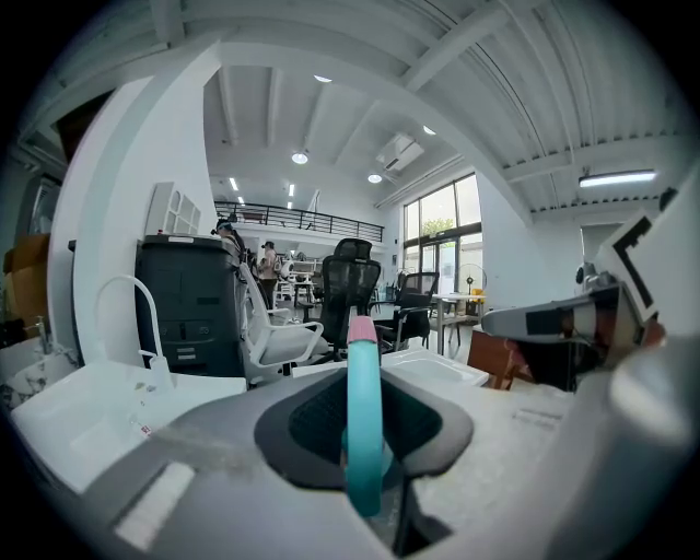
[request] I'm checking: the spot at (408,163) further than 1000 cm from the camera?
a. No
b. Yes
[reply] a.
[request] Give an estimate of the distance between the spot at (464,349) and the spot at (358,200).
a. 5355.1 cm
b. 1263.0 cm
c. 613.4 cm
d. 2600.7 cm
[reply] c.
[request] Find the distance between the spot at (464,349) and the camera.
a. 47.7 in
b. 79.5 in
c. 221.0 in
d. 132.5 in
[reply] b.
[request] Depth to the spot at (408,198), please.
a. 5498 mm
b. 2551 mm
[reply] a.
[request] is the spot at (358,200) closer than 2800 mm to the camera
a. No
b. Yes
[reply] a.
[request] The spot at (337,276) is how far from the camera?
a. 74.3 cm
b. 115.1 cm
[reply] b.
